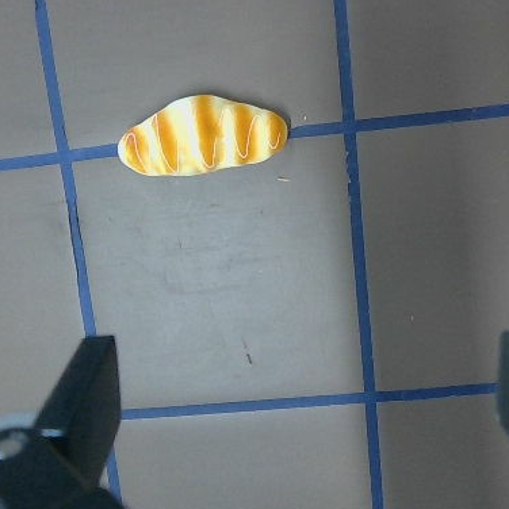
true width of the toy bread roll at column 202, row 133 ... 5.9 cm
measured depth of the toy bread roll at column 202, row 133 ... 49.1 cm
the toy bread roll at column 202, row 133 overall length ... 13.2 cm
